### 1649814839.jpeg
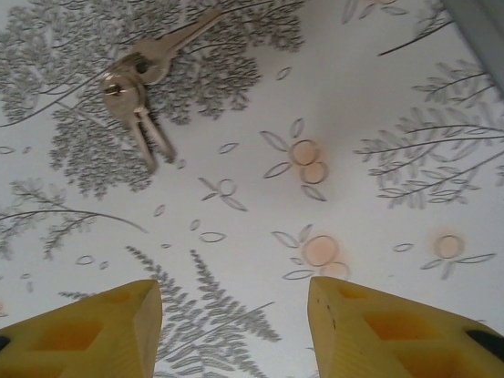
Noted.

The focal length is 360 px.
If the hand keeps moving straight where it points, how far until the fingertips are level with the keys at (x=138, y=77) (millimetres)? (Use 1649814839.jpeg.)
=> 65 millimeters
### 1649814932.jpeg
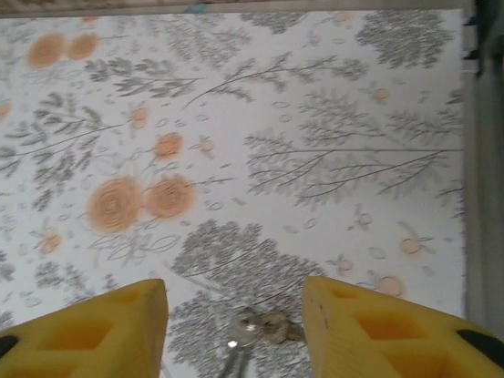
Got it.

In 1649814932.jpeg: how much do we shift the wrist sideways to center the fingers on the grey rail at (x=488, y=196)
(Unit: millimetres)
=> Right 140 millimeters
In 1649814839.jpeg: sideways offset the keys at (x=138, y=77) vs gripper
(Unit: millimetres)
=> Left 35 millimeters
